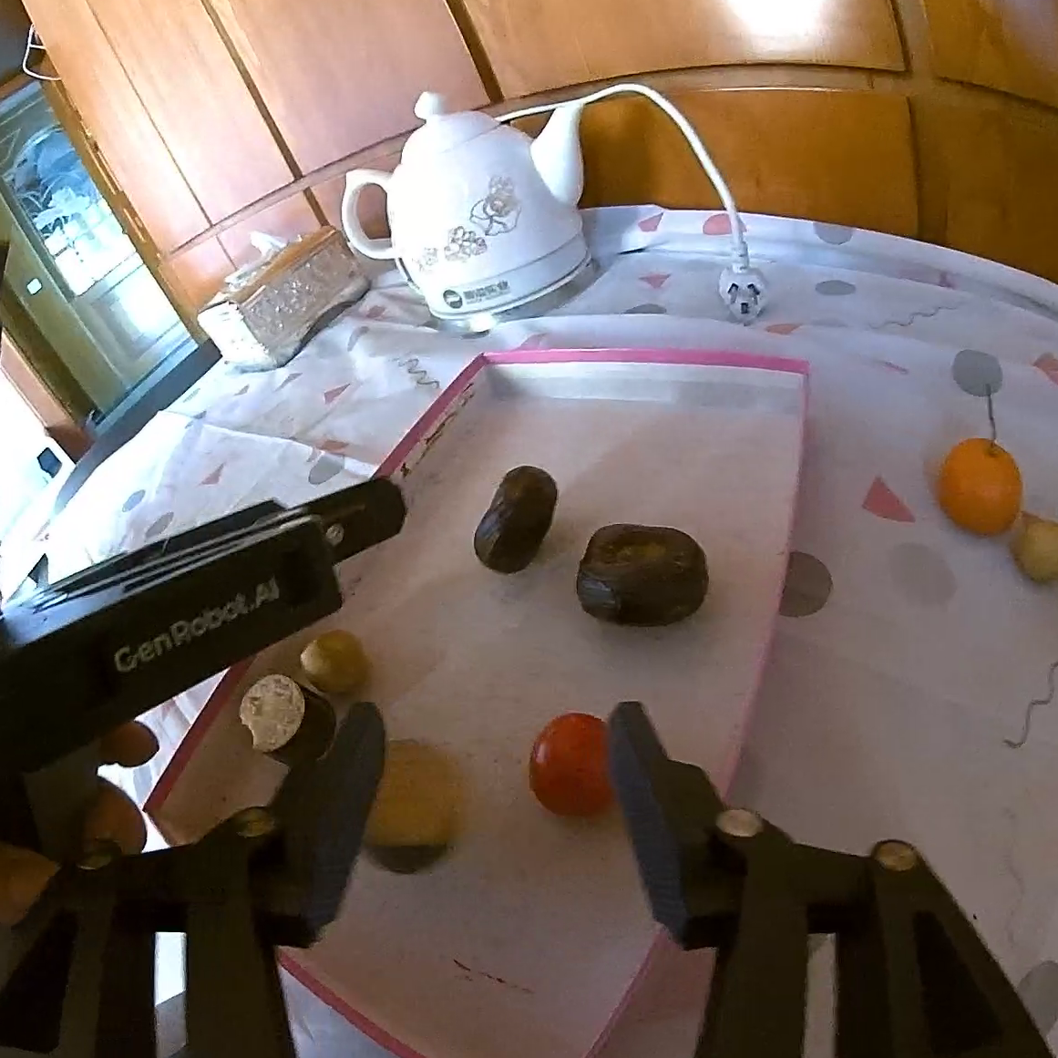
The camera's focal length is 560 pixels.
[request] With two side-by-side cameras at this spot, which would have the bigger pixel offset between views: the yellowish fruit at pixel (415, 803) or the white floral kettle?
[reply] The yellowish fruit.
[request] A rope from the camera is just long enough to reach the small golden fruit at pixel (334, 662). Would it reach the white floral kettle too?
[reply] No.
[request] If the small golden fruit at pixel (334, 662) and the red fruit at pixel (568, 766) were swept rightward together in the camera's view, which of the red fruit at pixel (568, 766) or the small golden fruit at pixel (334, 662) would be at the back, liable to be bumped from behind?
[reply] The small golden fruit.
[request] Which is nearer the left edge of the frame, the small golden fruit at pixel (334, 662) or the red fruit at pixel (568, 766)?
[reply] The small golden fruit.
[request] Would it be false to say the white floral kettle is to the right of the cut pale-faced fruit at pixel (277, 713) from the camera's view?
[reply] No.
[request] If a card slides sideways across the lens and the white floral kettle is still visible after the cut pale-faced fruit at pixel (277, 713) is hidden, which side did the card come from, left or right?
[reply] Left.
